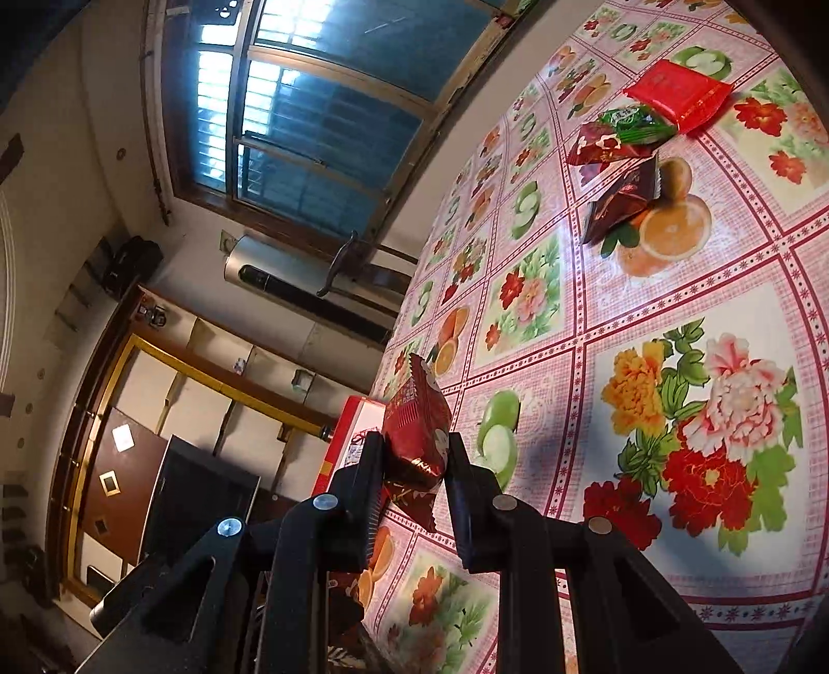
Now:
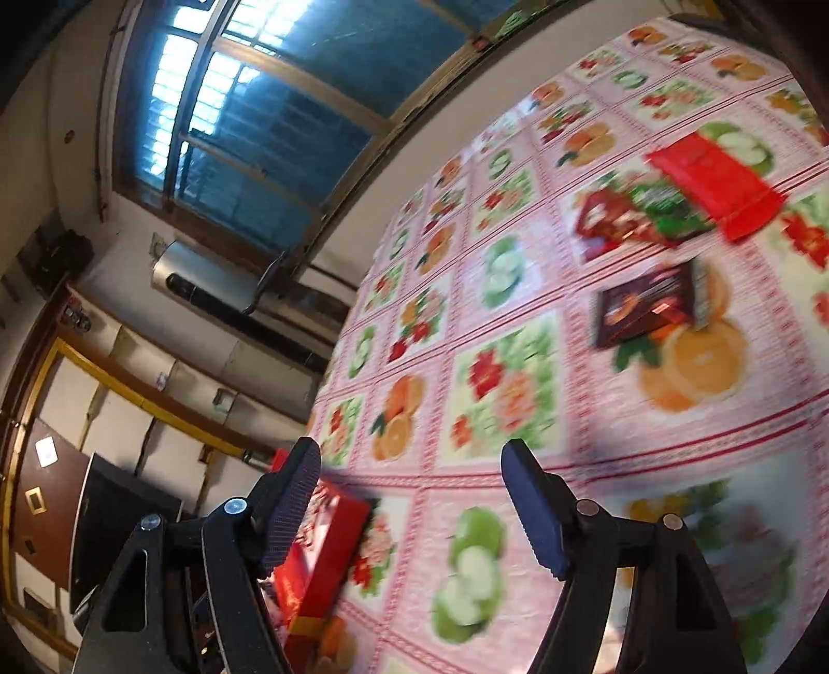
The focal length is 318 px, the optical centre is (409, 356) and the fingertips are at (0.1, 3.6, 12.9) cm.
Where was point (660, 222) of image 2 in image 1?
[625, 133]
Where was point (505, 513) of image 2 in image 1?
[522, 388]
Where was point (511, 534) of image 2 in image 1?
[524, 407]
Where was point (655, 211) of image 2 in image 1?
[622, 126]
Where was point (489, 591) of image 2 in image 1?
[506, 462]
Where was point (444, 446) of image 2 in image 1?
[478, 353]
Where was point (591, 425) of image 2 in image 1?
[585, 302]
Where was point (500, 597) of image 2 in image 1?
[514, 465]
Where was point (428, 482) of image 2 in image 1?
[465, 384]
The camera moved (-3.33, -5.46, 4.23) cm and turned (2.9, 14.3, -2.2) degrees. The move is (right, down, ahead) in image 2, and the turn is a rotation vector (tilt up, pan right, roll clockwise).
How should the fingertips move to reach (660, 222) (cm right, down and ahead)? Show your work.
Same point in image 1: (625, 133)
Lens distortion: too large to triangulate
Depth ≈ 13.3 cm
Right of the camera ≈ 15.0 cm
Down from the camera ≈ -8.0 cm
From the fingertips = (right, down, depth) - fingertips = (15.0, -8.0, 13.3) - (0.1, 3.6, 12.9) = (14.9, -11.6, 0.4) cm
Between the fingers? no
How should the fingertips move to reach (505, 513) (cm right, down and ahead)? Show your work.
Same point in image 1: (522, 388)
Lens distortion: too large to triangulate
Depth ≈ 15.5 cm
Right of the camera ≈ 5.3 cm
Down from the camera ≈ 8.7 cm
From the fingertips = (right, down, depth) - fingertips = (5.3, 8.7, 15.5) - (0.1, 3.6, 12.9) = (5.2, 5.1, 2.6) cm
Between the fingers? no
